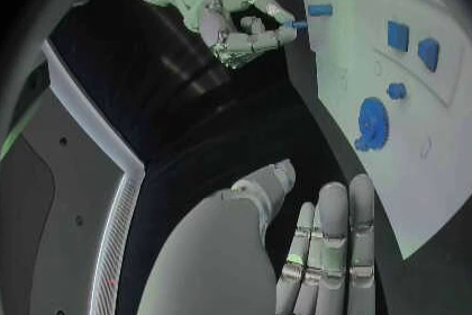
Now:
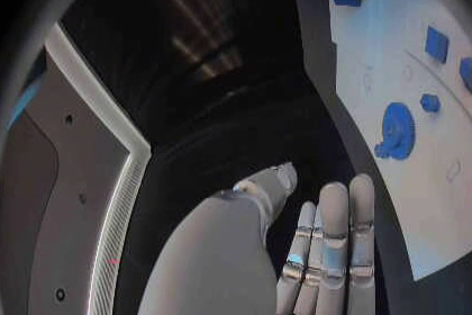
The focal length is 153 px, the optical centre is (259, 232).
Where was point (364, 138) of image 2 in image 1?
[346, 136]
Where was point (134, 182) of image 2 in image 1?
[129, 201]
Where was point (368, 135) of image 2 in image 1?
[348, 132]
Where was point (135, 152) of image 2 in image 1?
[129, 171]
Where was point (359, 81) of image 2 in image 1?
[336, 84]
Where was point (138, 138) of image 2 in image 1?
[132, 158]
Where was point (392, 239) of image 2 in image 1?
[379, 224]
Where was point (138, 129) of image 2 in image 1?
[132, 149]
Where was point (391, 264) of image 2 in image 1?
[381, 250]
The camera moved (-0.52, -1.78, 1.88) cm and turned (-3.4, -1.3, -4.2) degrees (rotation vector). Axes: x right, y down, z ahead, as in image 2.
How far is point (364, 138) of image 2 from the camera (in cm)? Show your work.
Same point in image 1: (346, 136)
Lens distortion: too large to triangulate
Depth ≈ 24.6 cm
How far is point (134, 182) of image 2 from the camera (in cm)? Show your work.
Same point in image 1: (129, 201)
Lens distortion: too large to triangulate
Depth ≈ 115.0 cm
